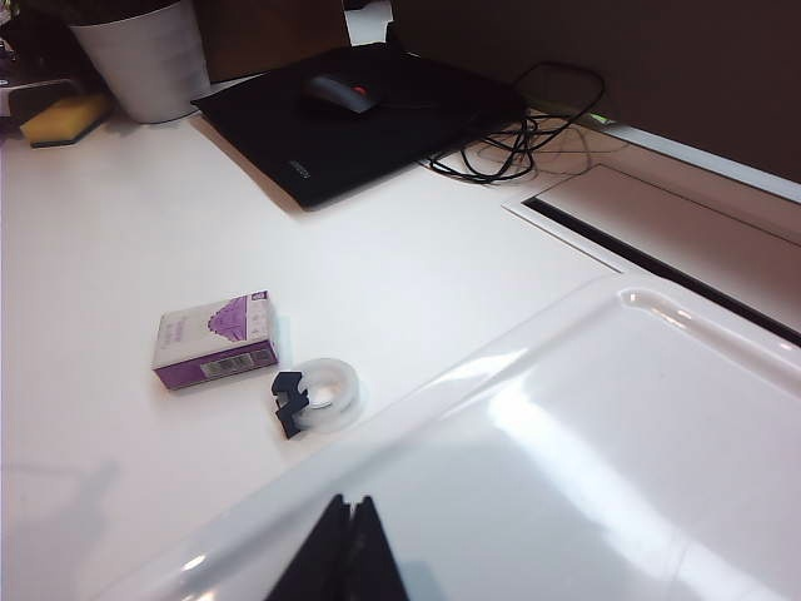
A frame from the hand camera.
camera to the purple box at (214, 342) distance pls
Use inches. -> 14.3 inches.
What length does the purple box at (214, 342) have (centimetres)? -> 7.7 centimetres.
